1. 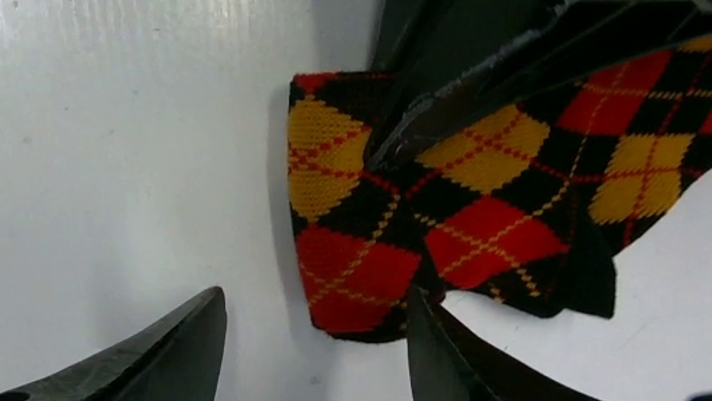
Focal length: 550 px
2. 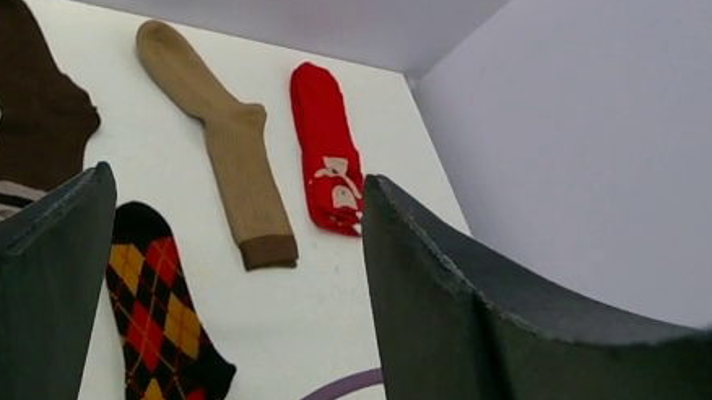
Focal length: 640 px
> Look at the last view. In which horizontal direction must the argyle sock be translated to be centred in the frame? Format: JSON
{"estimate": "right"}
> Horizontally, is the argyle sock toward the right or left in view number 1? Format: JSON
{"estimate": "right"}
